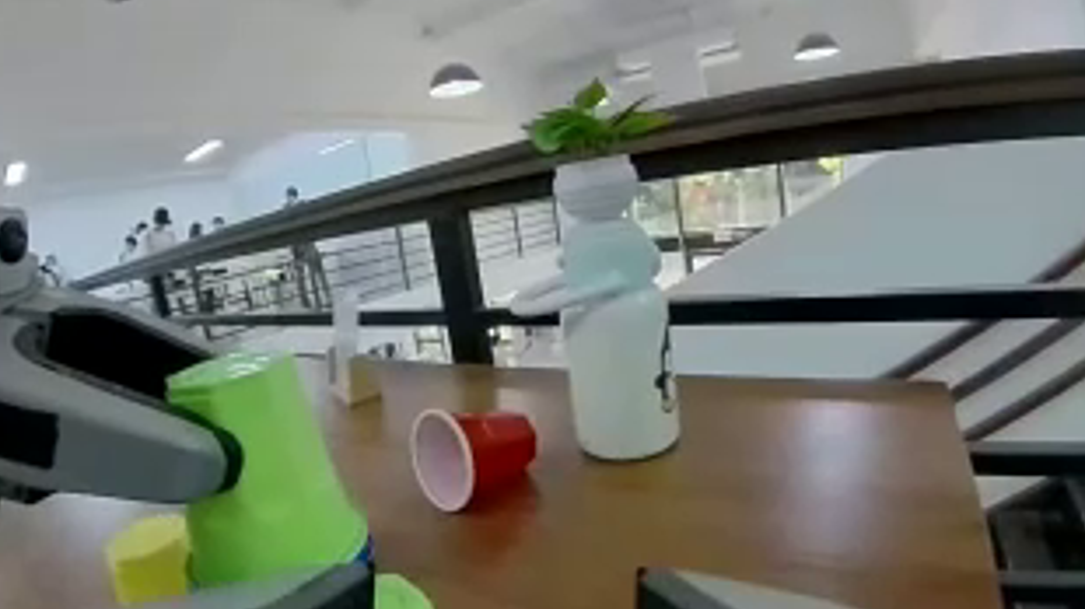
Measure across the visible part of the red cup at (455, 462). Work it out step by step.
True size ≈ 8.8 cm
Edge pixels: (414, 462), (530, 462)
Size in pixels = 530 - 414 = 116 px
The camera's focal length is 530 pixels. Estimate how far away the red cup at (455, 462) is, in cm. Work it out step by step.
Distance from the camera = focal length · true size / size in pixels = 530 · 8.8 / 116 = 40.2 cm
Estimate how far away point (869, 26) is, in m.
4.222
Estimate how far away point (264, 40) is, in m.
4.421
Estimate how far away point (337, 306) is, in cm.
69.2
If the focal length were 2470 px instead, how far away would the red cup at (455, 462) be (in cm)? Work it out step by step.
Distance from the camera = focal length · true size / size in pixels = 2470 · 8.8 / 116 = 187.4 cm
